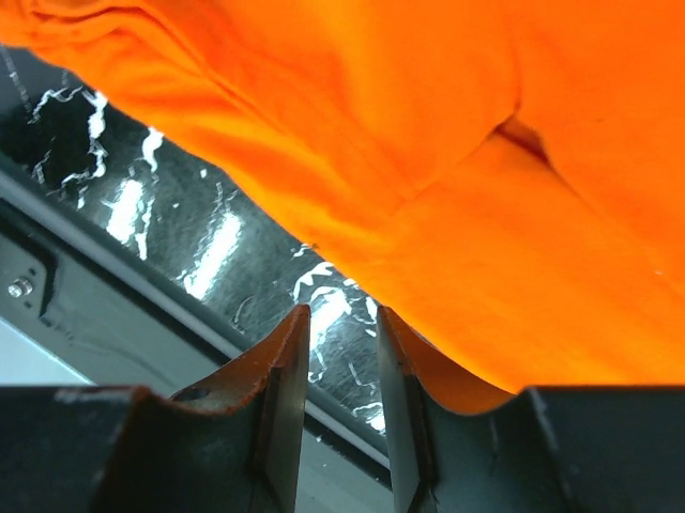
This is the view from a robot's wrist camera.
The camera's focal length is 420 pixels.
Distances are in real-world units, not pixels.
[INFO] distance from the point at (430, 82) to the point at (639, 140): 73 mm
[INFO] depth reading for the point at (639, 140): 139 mm
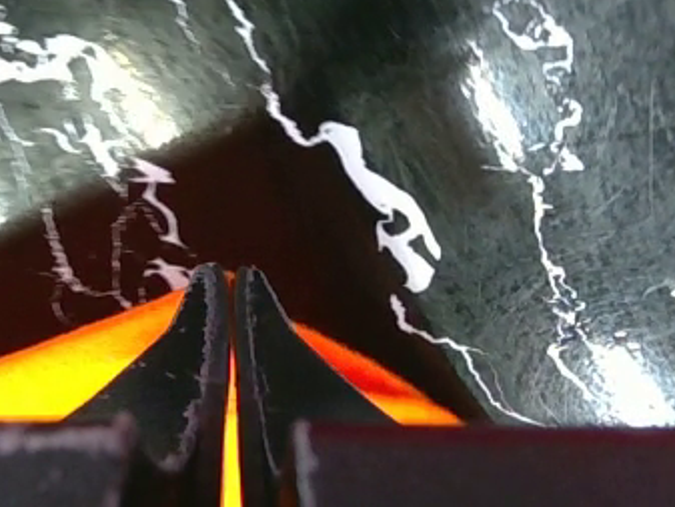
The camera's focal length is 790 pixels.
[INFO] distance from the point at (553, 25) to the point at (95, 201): 116 mm
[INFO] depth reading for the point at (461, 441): 35 mm
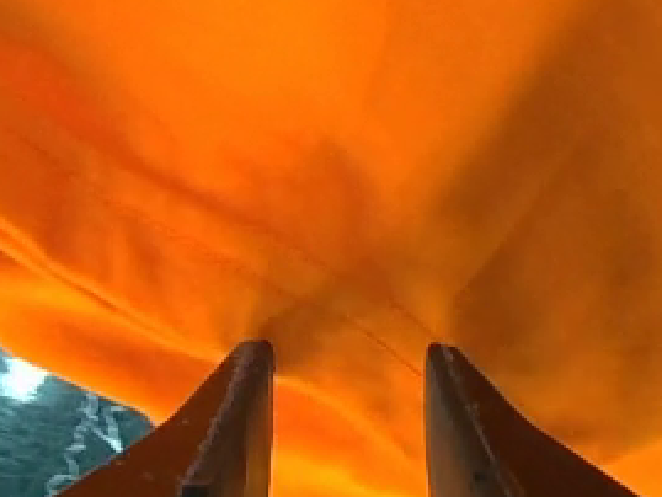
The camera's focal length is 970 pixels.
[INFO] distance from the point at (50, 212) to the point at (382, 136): 52 mm
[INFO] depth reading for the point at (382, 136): 138 mm
